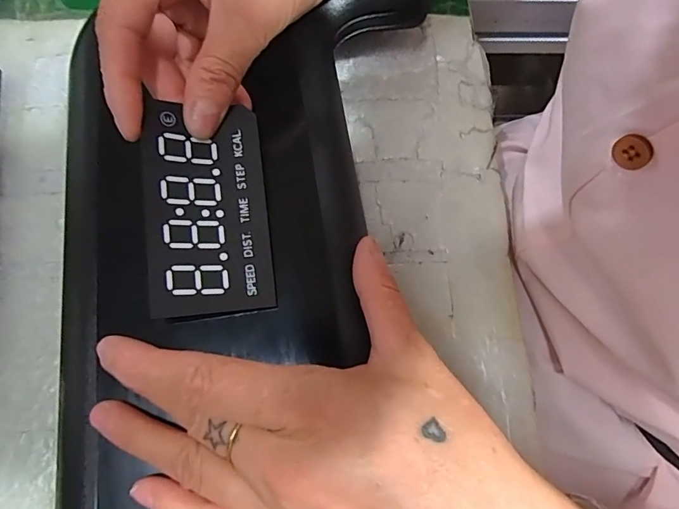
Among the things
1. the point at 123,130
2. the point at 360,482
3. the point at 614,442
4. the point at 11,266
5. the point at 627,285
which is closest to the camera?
the point at 360,482

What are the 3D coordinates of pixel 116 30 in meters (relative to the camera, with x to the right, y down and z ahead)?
(-0.085, -0.085, 0.175)

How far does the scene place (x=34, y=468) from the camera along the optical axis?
8.60 inches

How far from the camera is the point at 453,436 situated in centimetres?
14.8

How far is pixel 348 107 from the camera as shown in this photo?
28.0cm

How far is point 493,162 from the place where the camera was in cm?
27.9

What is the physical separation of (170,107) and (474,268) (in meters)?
0.173

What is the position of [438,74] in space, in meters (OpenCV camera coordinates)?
(0.063, -0.114, 0.291)

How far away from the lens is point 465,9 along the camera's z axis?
12.58 inches

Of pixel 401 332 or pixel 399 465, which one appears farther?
pixel 401 332

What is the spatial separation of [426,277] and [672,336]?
0.119m

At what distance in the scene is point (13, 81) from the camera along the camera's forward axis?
0.926 feet

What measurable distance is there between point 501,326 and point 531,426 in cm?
5.0

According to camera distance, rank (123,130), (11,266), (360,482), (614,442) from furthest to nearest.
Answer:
1. (614,442)
2. (11,266)
3. (123,130)
4. (360,482)

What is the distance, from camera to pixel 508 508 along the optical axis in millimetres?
141

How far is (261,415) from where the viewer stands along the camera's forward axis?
0.143 m

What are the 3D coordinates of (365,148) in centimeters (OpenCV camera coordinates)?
(1.5, -6.2, 26.9)

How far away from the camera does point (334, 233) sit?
0.219 metres

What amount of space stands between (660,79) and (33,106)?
316 millimetres

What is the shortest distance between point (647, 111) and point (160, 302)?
178 millimetres

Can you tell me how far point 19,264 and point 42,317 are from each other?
0.034 meters

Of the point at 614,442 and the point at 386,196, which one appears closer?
the point at 386,196

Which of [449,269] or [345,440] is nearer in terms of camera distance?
[345,440]
